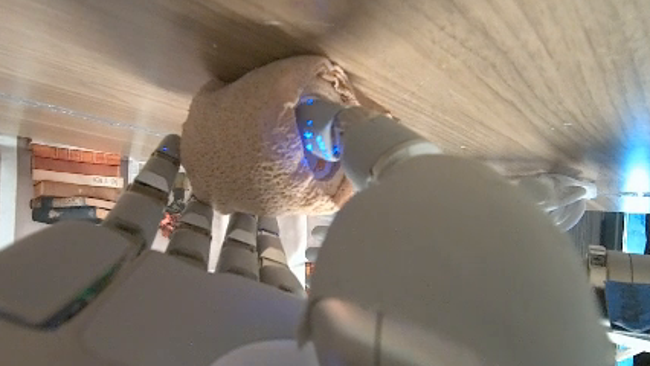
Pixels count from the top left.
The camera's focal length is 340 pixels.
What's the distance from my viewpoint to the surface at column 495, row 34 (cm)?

~11.9 cm

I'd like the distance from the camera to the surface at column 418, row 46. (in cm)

~12.7 cm

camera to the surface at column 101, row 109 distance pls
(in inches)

~9.6 in

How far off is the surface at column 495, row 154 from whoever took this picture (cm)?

~28.8 cm

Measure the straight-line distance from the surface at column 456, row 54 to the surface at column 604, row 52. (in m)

~0.044 m

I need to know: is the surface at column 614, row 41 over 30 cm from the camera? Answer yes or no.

no

